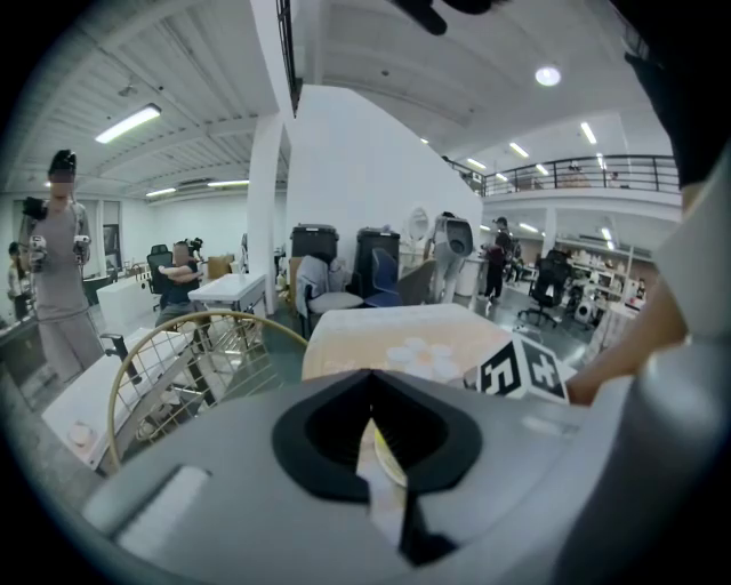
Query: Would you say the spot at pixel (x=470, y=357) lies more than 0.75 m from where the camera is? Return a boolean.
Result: false
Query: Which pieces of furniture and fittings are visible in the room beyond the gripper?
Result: Tables, office chairs, dark bins, a railing and ceiling lights
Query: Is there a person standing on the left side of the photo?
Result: Yes, there is.
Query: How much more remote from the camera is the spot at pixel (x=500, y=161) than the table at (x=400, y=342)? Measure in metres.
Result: around 5.03 m
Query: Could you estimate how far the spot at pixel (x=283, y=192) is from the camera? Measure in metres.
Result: around 4.28 m
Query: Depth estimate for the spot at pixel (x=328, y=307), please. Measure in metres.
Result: around 1.17 m
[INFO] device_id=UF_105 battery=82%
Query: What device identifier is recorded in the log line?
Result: UF_105
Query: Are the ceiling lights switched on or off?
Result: Switched on
